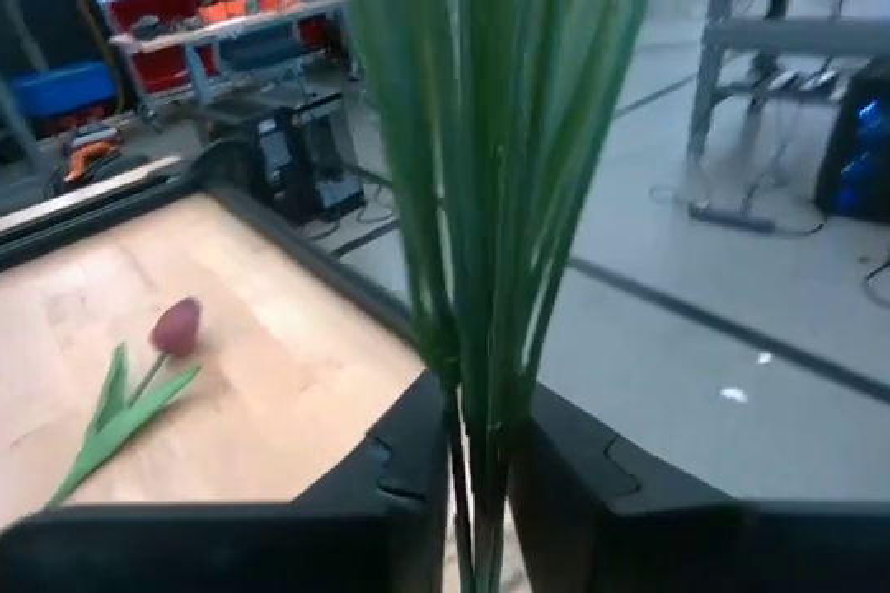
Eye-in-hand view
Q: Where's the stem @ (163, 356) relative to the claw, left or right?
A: Left
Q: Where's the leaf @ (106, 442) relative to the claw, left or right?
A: Left
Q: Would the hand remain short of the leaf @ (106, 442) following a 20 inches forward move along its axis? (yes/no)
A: No
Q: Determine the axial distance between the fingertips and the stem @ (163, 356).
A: 27.8 centimeters
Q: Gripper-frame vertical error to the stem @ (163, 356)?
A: 13.2 centimeters down
